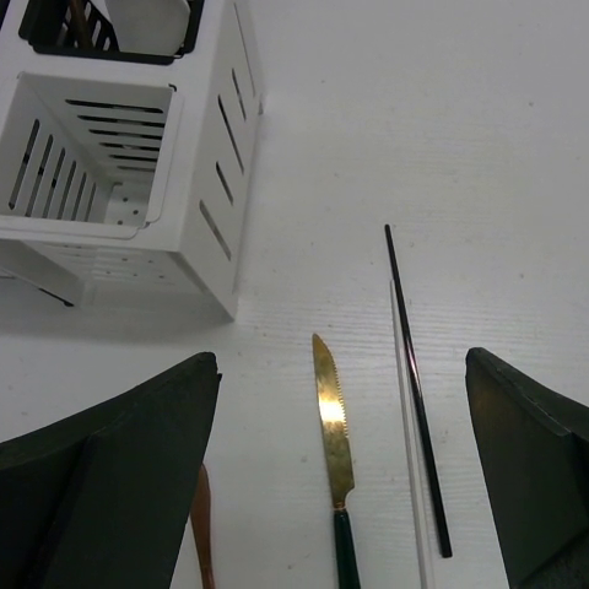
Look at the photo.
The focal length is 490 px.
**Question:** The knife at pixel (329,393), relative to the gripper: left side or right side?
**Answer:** left

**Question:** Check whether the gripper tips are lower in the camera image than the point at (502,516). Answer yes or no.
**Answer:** No

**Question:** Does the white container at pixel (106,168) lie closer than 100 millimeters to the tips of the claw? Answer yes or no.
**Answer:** No

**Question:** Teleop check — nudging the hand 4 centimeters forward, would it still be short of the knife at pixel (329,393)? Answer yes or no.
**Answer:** Yes

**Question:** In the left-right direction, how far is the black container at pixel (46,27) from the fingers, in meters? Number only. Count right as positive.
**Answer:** -0.154

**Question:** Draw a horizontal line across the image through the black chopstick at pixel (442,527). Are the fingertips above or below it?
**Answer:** Above

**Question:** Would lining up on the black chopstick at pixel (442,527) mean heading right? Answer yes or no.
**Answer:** Yes

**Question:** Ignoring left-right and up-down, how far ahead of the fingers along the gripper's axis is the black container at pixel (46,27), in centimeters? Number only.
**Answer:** 18.3

